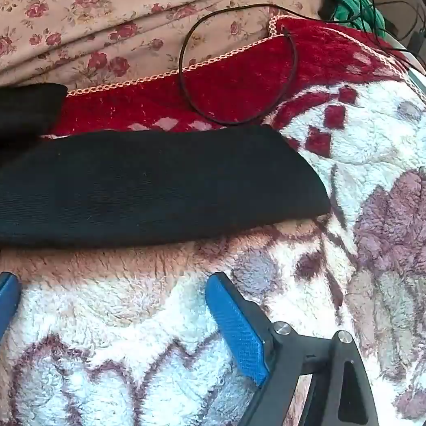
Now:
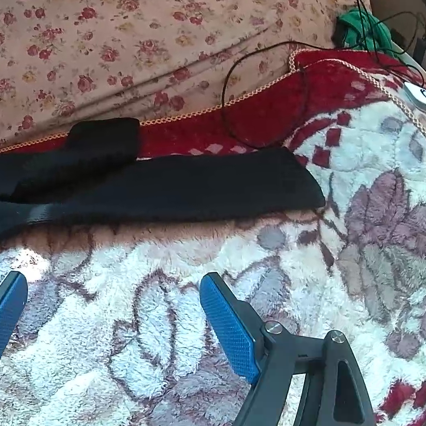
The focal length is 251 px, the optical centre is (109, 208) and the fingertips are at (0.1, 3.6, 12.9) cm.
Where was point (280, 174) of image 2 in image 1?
[266, 160]
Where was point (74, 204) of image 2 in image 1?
out of view
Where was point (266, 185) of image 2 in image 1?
[246, 181]
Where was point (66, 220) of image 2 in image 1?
out of view
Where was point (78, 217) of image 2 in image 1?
out of view
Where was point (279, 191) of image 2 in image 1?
[267, 191]
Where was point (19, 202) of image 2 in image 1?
out of view
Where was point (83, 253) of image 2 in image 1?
out of view
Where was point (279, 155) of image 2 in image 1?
[260, 134]
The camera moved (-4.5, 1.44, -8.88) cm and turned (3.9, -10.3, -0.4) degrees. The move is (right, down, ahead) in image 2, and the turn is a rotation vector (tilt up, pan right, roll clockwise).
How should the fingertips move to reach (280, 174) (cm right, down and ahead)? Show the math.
Same point in image 1: (266, 160)
Lens distortion: too large to triangulate
Depth by eye ≈ 21.4 cm
Right of the camera ≈ 17.7 cm
Down from the camera ≈ -3.6 cm
From the fingertips = (right, down, depth) - fingertips = (17.7, -3.6, 21.4) - (0.1, 3.6, 12.9) = (17.6, -7.2, 8.5) cm
Would closing now pinch that exact spot? no
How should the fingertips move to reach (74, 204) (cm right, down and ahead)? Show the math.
Same point in image 1: out of view, so can't triangulate
Depth by eye ≈ 22.0 cm
Right of the camera = (x - centre x) * depth / focal length = (74 - 109) * 22.0 / 251 = -3.1 cm
Down from the camera = (y - centre y) * depth / focal length = (204 - 208) * 22.0 / 251 = -0.4 cm
From the fingertips = (right, down, depth) - fingertips = (-3.1, -0.4, 22.0) - (0.1, 3.6, 12.9) = (-3.2, -4.0, 9.1) cm
Would closing now pinch that exact spot? no
